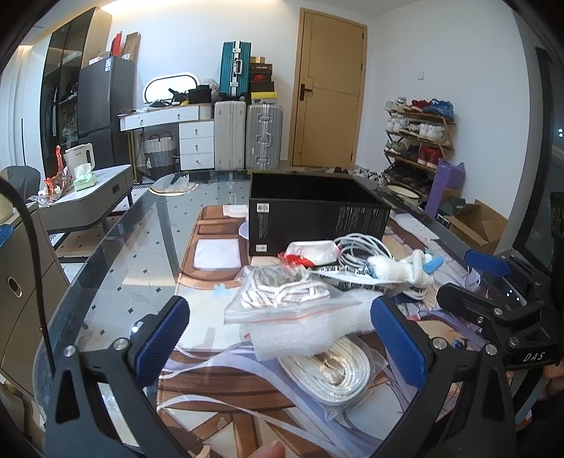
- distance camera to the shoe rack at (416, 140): 142.0 centimeters.
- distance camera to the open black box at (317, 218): 24.4 centimeters.
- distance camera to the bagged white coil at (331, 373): 11.7 centimeters.
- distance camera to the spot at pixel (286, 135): 240.2 centimeters.
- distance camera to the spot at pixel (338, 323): 12.1 centimeters.
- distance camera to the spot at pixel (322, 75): 205.3 centimeters.
